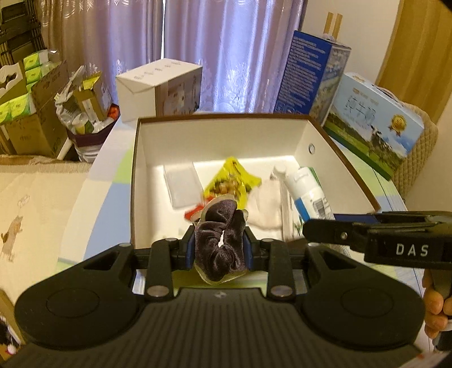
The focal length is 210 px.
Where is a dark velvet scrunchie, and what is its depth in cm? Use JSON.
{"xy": [217, 262], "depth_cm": 12.4}
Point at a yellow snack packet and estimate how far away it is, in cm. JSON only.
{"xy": [233, 179], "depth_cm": 39.1}
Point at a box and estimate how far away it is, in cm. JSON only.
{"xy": [165, 87], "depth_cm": 40.5}
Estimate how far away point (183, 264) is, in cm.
9.9
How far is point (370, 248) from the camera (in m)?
0.095
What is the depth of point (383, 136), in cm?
44.0
